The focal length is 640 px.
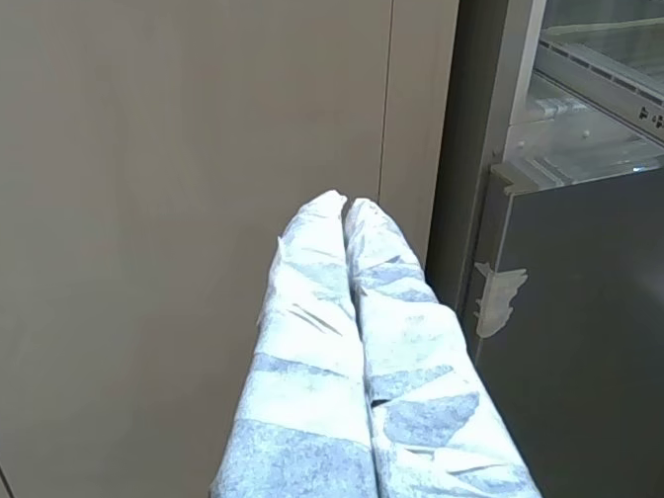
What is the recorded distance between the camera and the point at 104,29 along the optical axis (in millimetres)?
519

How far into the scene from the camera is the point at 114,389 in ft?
2.54

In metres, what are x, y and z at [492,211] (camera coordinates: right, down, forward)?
(0.166, -0.038, 0.697)

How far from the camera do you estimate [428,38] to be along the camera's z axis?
2.060ft

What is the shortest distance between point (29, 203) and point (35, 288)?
0.346 feet

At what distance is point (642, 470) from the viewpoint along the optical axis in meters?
1.16

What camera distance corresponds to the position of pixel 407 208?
2.445 ft

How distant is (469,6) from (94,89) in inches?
14.54

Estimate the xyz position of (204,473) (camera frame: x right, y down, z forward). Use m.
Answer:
(-0.193, 0.334, 0.934)

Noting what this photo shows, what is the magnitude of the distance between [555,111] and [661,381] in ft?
1.66

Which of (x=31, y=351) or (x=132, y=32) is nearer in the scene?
(x=132, y=32)

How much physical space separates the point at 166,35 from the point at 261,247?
0.26 meters

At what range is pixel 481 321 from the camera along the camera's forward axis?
767 mm

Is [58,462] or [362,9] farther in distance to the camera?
[58,462]

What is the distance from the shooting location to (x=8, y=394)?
724 millimetres

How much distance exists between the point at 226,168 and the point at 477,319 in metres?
0.35

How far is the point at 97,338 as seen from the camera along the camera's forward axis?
717mm

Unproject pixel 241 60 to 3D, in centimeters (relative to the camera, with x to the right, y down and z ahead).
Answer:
(-8.4, -16.8, 57.5)

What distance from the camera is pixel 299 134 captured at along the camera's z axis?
64.3 centimetres

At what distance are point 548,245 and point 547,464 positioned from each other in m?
0.47
